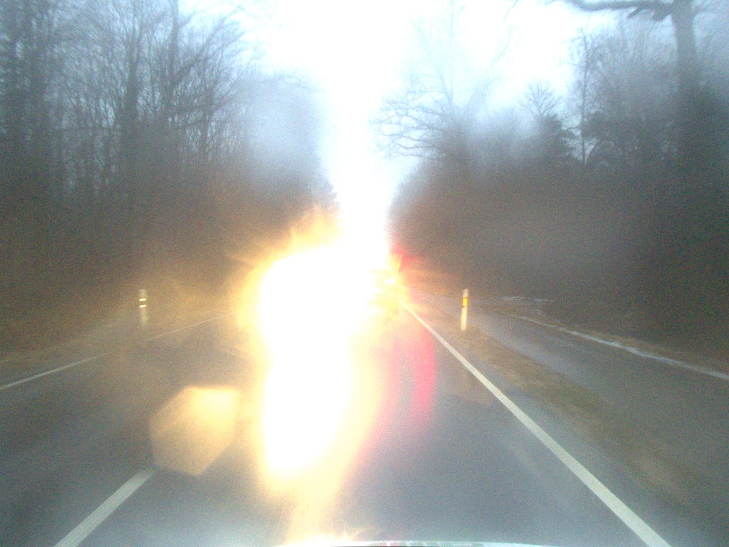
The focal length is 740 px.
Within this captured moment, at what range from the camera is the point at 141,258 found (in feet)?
134

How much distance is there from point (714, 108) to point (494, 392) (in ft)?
54.3

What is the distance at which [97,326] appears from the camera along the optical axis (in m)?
28.2

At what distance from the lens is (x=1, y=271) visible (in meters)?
28.0

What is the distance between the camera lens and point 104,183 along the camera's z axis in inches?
1396

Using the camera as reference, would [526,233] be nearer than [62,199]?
No

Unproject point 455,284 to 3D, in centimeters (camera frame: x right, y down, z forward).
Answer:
(239, 28, 1921)

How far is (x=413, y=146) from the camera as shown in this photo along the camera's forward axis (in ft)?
198

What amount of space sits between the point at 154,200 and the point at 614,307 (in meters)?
25.2

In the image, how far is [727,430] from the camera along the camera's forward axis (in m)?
7.47

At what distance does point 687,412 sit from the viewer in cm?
872

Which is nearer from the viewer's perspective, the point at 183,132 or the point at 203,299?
the point at 183,132

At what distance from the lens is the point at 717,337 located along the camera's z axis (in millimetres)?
18606

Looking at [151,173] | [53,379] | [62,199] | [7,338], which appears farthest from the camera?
[151,173]

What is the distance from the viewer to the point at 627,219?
24298 millimetres

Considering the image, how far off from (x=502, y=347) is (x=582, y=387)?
196 inches

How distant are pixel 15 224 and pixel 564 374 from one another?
992 inches

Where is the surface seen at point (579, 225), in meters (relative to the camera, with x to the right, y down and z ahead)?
(10.00, -2.14, 33.92)

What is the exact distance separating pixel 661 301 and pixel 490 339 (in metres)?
10.1

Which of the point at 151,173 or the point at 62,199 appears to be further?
the point at 151,173

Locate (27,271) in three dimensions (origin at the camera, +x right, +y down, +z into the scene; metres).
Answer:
(-12.27, -0.05, 27.22)

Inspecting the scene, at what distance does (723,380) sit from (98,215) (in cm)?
3069

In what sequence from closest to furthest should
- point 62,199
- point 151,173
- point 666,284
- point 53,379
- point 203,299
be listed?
point 53,379 → point 666,284 → point 62,199 → point 151,173 → point 203,299
